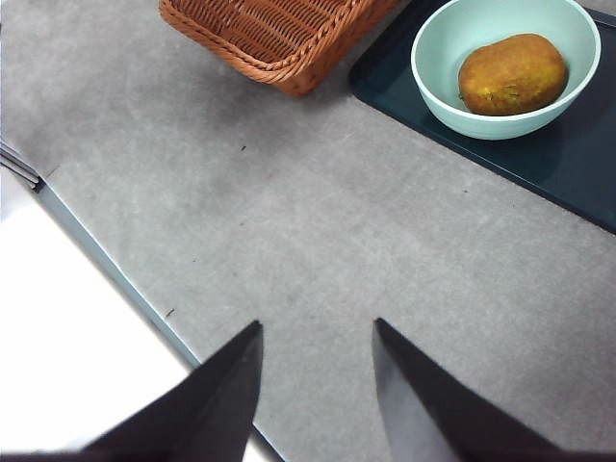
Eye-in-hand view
[request] Turning the photo 90 degrees so its right edge becomes the bottom, would the orange-brown fruit be below or above the gripper?
[reply] Below.
[request] Is the orange-brown fruit in the direction the gripper goes when it moves right in the camera image?
[reply] Yes.
